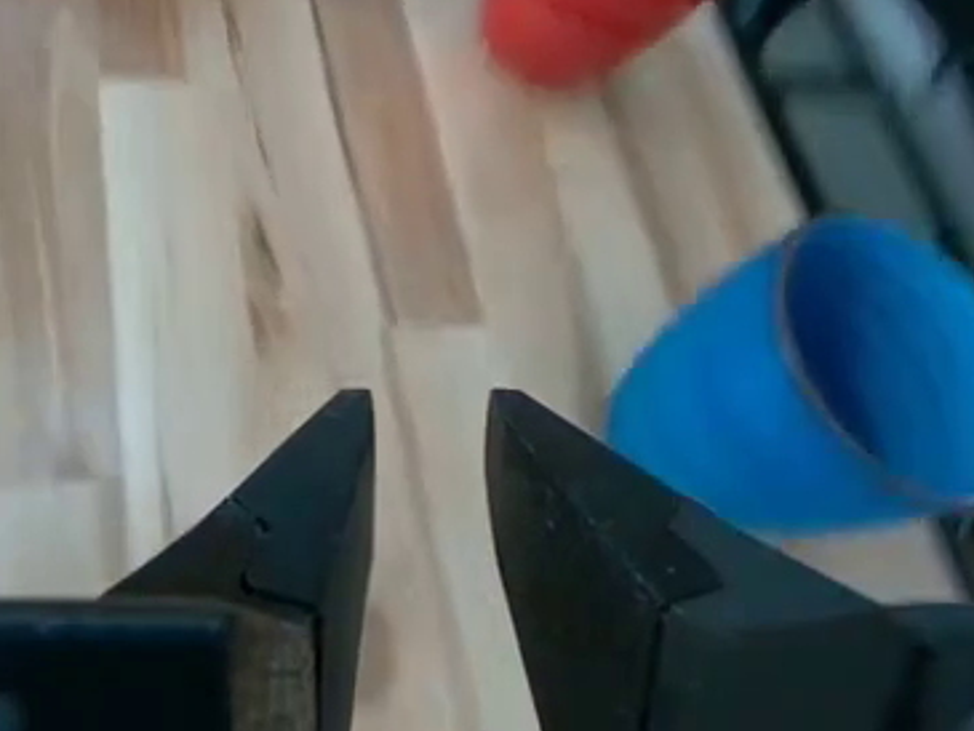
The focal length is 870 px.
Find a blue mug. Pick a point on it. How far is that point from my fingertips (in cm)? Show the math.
Where the fingertips would meet: at (441, 430), depth ~ 11.0 cm
Blue mug: at (785, 382), depth ~ 22.4 cm
Ahead = object depth - fingertip depth = 22.4 - 11.0 = 11.4 cm
Right of the fingertips ~ 10.1 cm
Down from the fingertips ~ 0.8 cm
Straight-line distance = sqrt(ahead**2 + right**2 + down**2) = sqrt(11.4**2 + 10.1**2 + 0.8**2) = 15.3 cm
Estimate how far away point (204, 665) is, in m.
0.036
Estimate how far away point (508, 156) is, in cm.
36.5
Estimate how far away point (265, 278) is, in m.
0.301
